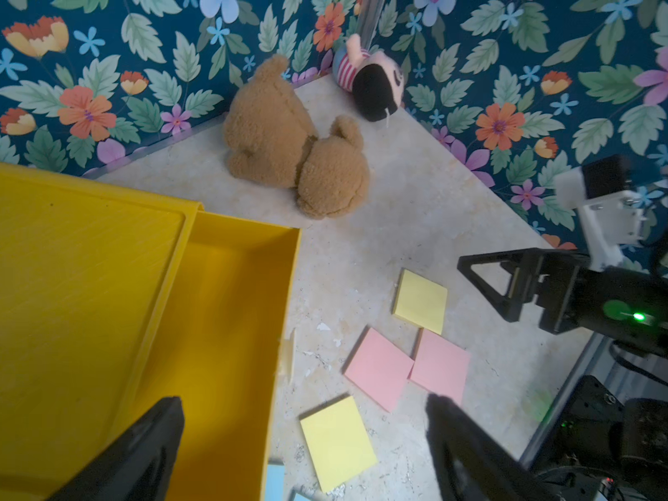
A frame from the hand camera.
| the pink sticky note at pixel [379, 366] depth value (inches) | 15.8 |
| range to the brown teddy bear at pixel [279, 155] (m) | 0.415 |
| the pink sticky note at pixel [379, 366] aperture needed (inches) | 3.2 |
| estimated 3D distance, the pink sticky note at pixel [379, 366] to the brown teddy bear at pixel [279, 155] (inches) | 12.7 |
